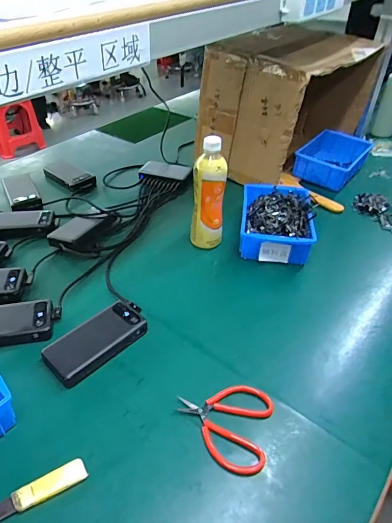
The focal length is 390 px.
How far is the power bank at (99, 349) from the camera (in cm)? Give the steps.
Edges: (52, 372), (138, 310)
Real span ≈ 16.1 cm
Span in pixels = √((138 − 52)² + (372 − 310)²) = 106 px
Depth = focal length × real span / span in pixels = 390 × 16.1 / 106 = 59.2 cm
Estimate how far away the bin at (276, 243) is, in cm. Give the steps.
Edges: (278, 186), (278, 263)
Real span ≈ 15.7 cm
Span in pixels = 263 − 186 = 77 px
Depth = focal length × real span / span in pixels = 390 × 15.7 / 77 = 79.5 cm
